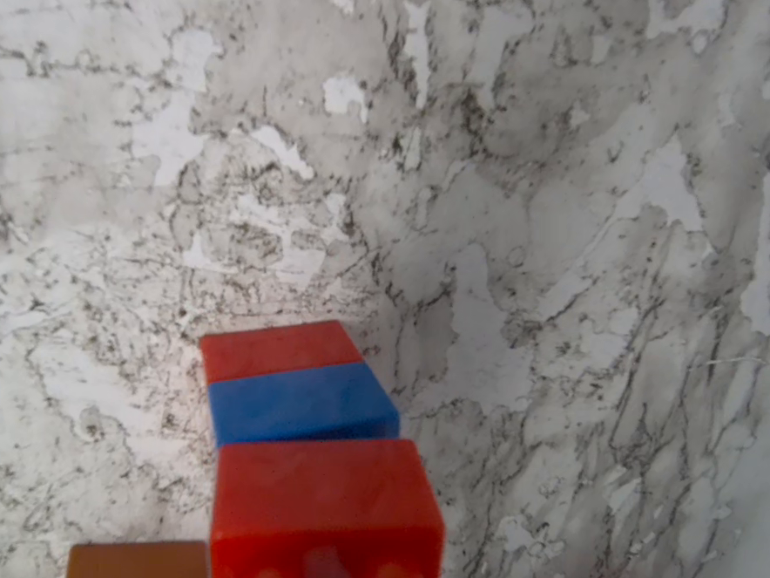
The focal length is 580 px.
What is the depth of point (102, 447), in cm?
13.0
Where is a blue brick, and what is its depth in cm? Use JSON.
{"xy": [329, 400], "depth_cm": 10.2}
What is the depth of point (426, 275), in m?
0.14
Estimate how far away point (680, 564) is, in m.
0.21
